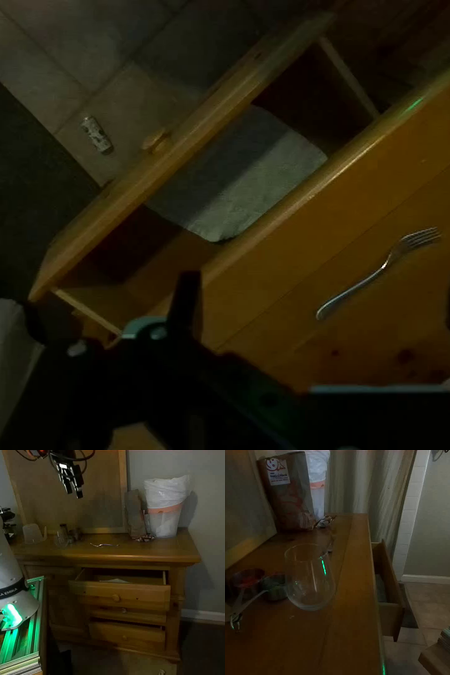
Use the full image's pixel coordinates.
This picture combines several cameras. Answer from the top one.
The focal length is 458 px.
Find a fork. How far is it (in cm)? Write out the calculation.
Position in the image: (368, 275)
Endpoints: (317, 310), (436, 227)
Apparent size = √((436 - 317)² + (310 - 227)²) = 145 px
Real size ≈ 17.3 cm
Distance = focal length · real size / apparent size = 458 · 17.3 / 145 = 54.6 cm
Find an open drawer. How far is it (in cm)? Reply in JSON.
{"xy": [183, 154], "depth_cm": 56.4}
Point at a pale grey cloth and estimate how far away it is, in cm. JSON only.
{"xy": [250, 169], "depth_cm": 73.5}
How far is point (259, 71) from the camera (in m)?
0.548
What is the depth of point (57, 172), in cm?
132.5
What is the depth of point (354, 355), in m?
0.618
